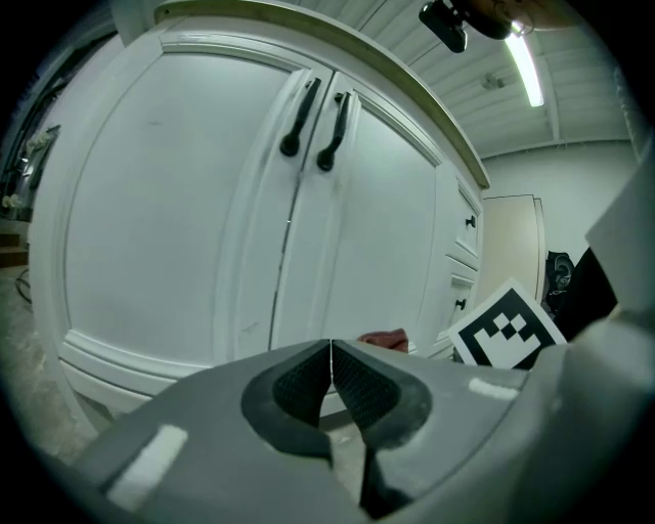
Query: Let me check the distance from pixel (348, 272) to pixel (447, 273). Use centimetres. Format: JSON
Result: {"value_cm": 24.7}
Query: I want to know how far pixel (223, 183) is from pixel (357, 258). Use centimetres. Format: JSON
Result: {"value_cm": 14.9}
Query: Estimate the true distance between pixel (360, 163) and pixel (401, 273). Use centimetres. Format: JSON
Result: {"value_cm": 15.5}
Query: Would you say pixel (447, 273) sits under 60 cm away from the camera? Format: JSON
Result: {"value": true}
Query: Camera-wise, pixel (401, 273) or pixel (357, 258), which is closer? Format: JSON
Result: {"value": "pixel (357, 258)"}
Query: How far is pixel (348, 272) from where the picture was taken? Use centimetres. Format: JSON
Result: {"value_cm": 16.5}
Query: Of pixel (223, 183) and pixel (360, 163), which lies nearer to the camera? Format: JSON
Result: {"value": "pixel (223, 183)"}
